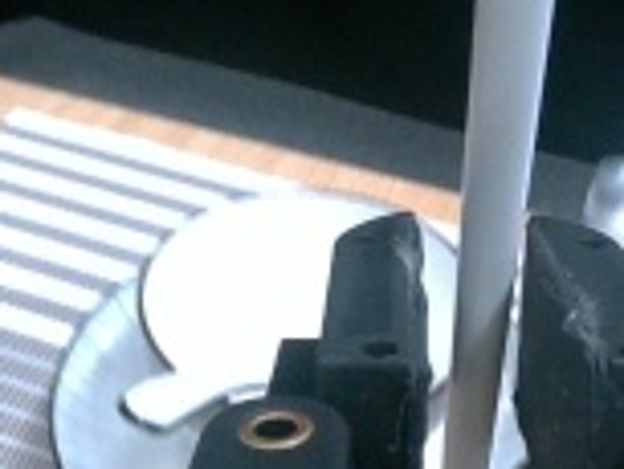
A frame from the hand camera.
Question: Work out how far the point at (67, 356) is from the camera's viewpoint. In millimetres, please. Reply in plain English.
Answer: 329 mm from the camera.

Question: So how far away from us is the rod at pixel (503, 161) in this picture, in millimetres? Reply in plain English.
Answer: That's 80 mm.

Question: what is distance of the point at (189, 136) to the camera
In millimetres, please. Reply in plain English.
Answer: Roughly 511 mm from the viewpoint.

